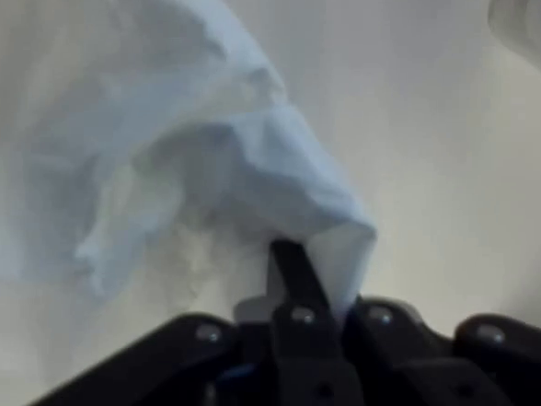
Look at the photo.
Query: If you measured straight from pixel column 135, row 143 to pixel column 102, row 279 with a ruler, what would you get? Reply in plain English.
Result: Approximately 3.9 cm.
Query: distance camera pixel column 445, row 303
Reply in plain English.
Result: About 28.4 cm from the camera.
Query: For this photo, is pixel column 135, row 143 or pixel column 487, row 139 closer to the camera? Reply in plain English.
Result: It looks like pixel column 135, row 143 is nearer.
